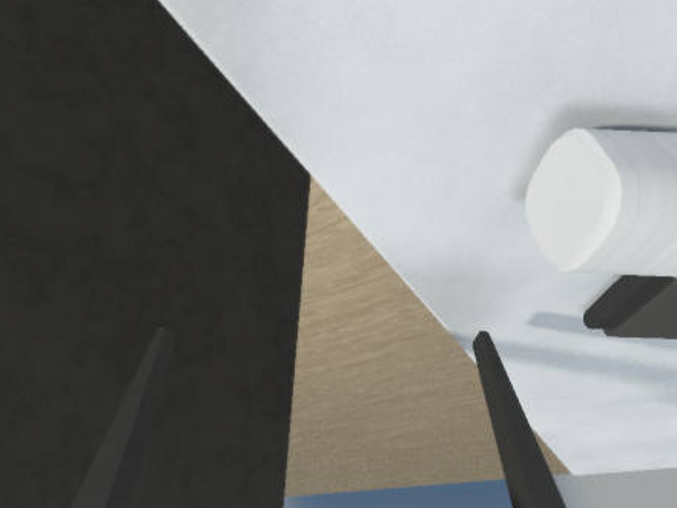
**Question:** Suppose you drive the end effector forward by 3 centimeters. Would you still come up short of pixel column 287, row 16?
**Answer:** no

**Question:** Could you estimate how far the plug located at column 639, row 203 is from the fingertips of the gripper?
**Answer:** 9.0 centimeters

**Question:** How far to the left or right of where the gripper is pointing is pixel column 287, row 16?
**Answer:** 0.6 centimeters left

